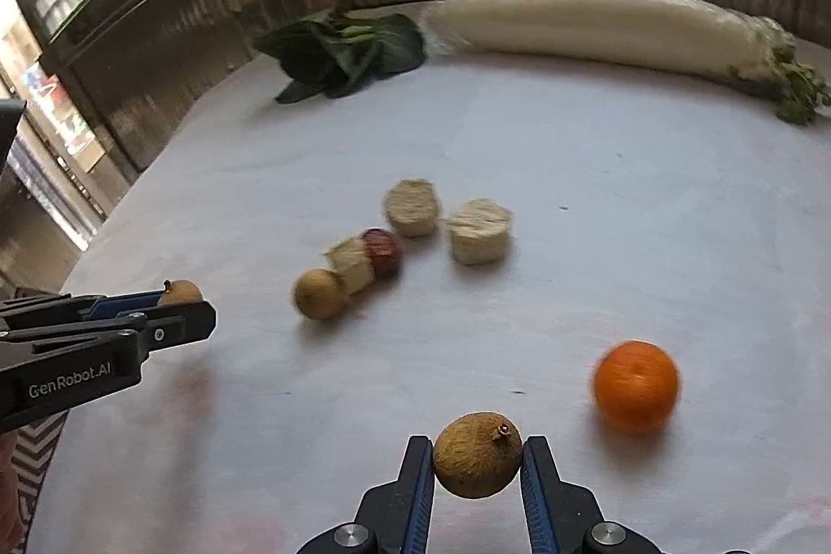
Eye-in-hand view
**Question:** Depth of the small tan fruit at pixel column 478, row 445 from the viewer?
**Answer:** 11.1 cm

**Question:** Would you say the small tan fruit at pixel column 478, row 445 is wider than 1 cm? (Y/N)
**Answer:** Y

**Question:** Compute the depth of the orange at pixel column 637, row 378 in camera coordinates.
**Answer:** 13.5 cm

